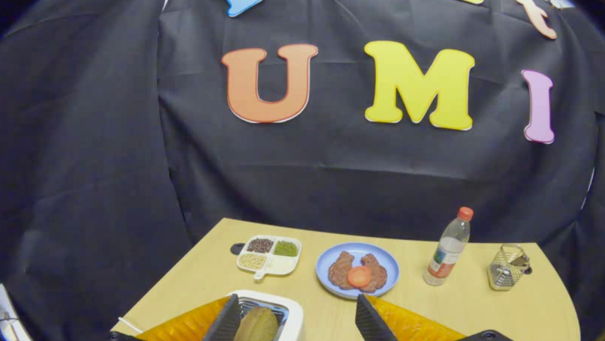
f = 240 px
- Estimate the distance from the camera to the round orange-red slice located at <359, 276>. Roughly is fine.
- Approx. 49 cm
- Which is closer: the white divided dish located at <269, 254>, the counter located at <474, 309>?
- The counter
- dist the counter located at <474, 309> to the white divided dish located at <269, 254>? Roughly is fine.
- Approx. 55 cm
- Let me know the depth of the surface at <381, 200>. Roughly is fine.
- Approx. 77 cm
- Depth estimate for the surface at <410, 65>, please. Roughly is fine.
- Approx. 63 cm
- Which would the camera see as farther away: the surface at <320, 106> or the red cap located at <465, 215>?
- The surface at <320, 106>
